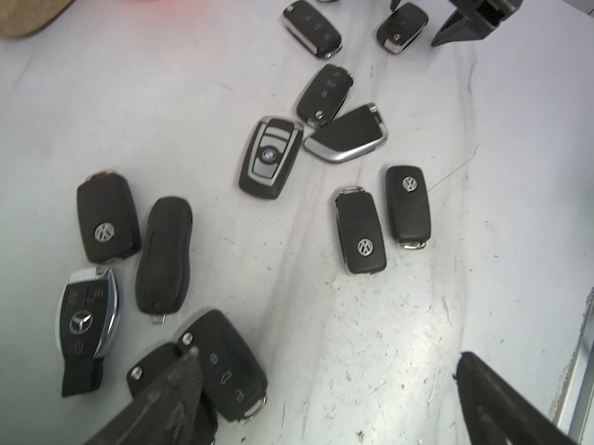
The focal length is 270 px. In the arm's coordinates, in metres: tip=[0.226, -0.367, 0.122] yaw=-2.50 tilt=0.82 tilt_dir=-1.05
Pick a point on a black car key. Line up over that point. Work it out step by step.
Black car key: at (109, 227)
Spot straight below the gripper: (305, 339)
Offset right in the picture ≈ -0.140 m
Offset up in the picture ≈ 0.072 m
Picture right, in the arm's axes = (cos(yaw), sin(yaw)) = (cos(-2.50), sin(-2.50)) = (-0.801, -0.598)
Picture up, in the arm's axes = (-sin(yaw), cos(yaw)) = (0.598, -0.801)
Move = offset right · picture right + offset up · picture up = -0.140 · (-0.801, -0.598) + 0.072 · (0.598, -0.801) = (0.155, 0.026) m
New position = tip + move = (0.226, -0.367) + (0.155, 0.026) = (0.381, -0.341) m
Length of the move = √(0.155² + 0.026²) = 0.157 m
Lined up before moving (within 0.02 m)? 0.157 ≥ 0.02, so no
